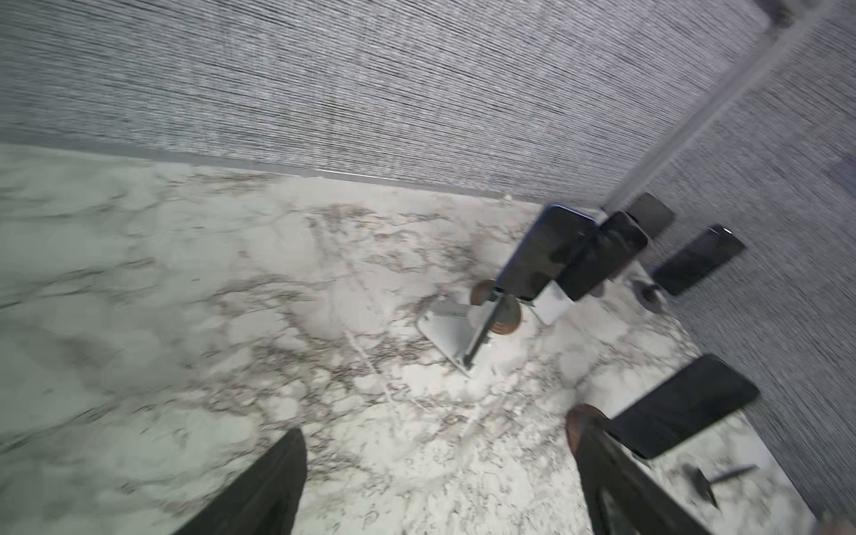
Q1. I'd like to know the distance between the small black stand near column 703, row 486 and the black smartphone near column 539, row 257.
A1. Straight line: 41.6 cm.

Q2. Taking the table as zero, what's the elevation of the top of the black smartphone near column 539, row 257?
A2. Its top is 18.9 cm up.

